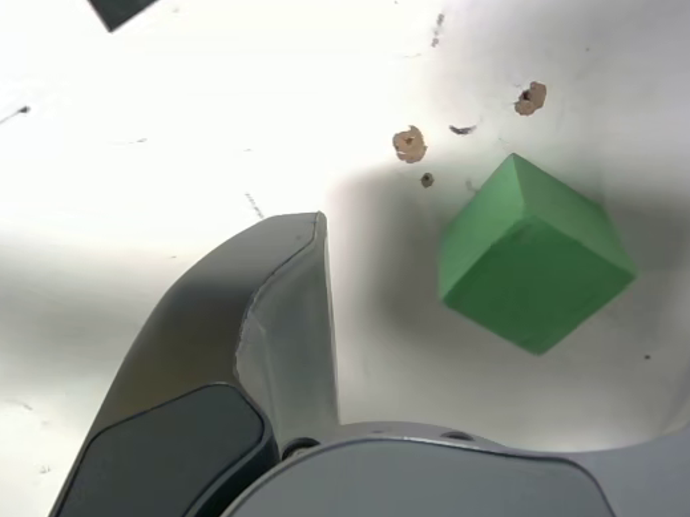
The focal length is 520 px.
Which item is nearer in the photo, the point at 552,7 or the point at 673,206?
the point at 552,7

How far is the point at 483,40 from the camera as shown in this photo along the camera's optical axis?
0.157 metres

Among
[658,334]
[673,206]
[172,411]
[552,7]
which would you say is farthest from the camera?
[658,334]

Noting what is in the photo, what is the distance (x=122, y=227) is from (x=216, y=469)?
0.587ft

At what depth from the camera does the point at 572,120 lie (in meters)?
0.166

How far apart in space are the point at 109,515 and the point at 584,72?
0.164 m

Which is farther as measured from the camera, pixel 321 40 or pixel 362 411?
pixel 362 411

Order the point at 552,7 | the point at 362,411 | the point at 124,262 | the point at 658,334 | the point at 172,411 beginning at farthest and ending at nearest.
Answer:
the point at 362,411, the point at 124,262, the point at 658,334, the point at 552,7, the point at 172,411

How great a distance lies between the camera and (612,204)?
0.180m

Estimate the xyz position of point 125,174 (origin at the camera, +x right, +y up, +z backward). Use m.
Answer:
(-0.088, 0.033, -0.203)

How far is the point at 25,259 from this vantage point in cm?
23.9

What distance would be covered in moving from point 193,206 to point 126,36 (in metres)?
0.066

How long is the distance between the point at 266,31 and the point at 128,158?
0.077 metres

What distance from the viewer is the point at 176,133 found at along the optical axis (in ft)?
0.621

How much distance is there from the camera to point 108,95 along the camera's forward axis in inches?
7.26

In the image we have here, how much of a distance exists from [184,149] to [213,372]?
137 mm

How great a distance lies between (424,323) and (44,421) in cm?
25.7

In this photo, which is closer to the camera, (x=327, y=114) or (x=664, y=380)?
(x=327, y=114)

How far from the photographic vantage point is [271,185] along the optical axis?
0.196 m

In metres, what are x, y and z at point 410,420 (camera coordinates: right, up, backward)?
(0.032, -0.081, -0.260)

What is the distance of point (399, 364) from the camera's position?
0.785 ft

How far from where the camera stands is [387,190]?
0.190 meters

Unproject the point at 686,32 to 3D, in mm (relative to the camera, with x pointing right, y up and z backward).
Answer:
(94, 63, -148)
